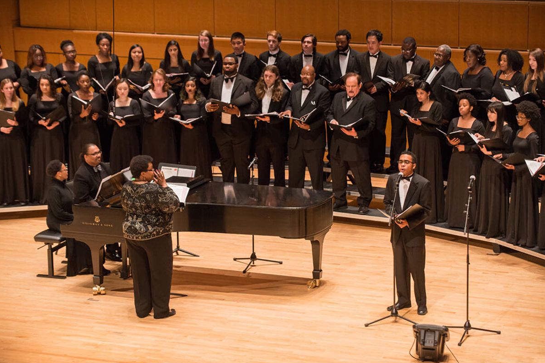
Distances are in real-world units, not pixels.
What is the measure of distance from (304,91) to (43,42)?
25.0 ft

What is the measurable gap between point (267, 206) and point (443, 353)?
2.21 meters

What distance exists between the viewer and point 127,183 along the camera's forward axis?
36.5 ft

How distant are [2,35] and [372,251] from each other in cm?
951

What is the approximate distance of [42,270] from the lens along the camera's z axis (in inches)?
548

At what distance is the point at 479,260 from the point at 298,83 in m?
3.01

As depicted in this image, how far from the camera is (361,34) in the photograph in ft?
69.8

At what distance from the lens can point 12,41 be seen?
22749mm

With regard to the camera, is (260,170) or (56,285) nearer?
(56,285)

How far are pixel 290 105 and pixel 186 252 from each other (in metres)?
2.28

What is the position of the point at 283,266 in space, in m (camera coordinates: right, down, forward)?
(0.10, 0.77, 14.08)

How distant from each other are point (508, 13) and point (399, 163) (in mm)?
9381

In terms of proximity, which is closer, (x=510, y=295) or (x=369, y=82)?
(x=510, y=295)

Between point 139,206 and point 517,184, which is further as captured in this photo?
point 517,184

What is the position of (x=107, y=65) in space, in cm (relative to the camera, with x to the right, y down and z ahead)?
(-184, -130, 1750)

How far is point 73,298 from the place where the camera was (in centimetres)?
1252

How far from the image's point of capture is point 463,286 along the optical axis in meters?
12.9

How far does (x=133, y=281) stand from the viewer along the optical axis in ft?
38.0

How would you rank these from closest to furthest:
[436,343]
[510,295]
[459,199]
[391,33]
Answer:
[436,343]
[510,295]
[459,199]
[391,33]

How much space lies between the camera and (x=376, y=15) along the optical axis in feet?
69.3

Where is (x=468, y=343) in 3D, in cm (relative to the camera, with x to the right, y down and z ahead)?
(133, 109, 1057)

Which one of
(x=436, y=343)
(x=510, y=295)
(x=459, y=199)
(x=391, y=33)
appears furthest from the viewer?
(x=391, y=33)

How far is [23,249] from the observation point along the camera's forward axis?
1512 cm
